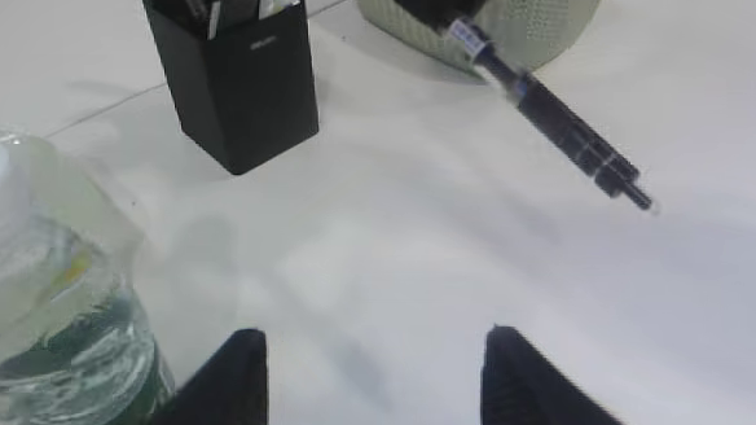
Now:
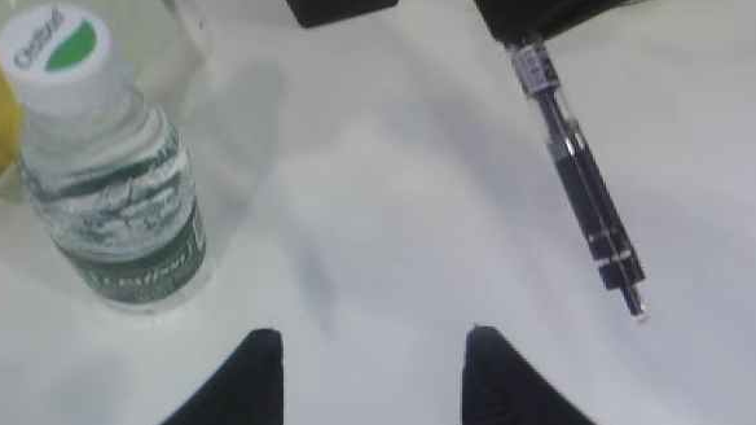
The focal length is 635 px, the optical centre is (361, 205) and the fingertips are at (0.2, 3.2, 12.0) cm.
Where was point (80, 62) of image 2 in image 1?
out of view
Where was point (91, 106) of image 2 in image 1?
[3, 238]
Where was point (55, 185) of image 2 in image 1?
out of view
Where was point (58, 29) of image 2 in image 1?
out of view
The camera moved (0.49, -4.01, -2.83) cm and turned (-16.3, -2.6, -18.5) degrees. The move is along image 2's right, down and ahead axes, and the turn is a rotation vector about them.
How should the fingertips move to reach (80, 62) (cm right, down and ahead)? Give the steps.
Match in image 1: out of view, so can't triangulate
Depth by eye ≈ 18.4 cm
Right of the camera = (x - centre x) × depth / focal length = (80 - 361) × 18.4 / 635 = -8.1 cm
Down from the camera = (y - centre y) × depth / focal length = (62 - 205) × 18.4 / 635 = -4.1 cm
Offset = (right, down, depth) - fingertips = (-8.1, -4.1, 18.4) - (0.2, 3.2, 12.0) = (-8.3, -7.3, 6.4) cm
Between the fingers? no
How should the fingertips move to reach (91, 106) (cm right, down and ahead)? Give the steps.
Match in image 1: (3, 238)
Lens distortion: small
Without the rotation = (3, 238) rotated by (16.3, 2.6, 18.5) degrees = (60, -57)
Parallax in y = -57 - 106 = -163 px
Pixels from centre = -57 - 205 = -262 px
Depth = (focal length × move down - pixels from centre × move ahead) / parallax = (635 × (-4.01) - (-262) × (-2.83)) / (-163) = (-2546.35 - 741.46) / (-163) = -3287.81 / (-163) = 20.2 cm
Right of the camera = (x - centre x) × depth / focal length = (91 - 361) × 20.2 / 635 = -8.6 cm
Down from the camera = (y - centre y) × depth / focal length = (106 - 205) × 20.2 / 635 = -3.1 cm
Offset = (right, down, depth) - fingertips = (-8.6, -3.1, 20.2) - (0.2, 3.2, 12.0) = (-8.8, -6.3, 8.2) cm
Between the fingers? no
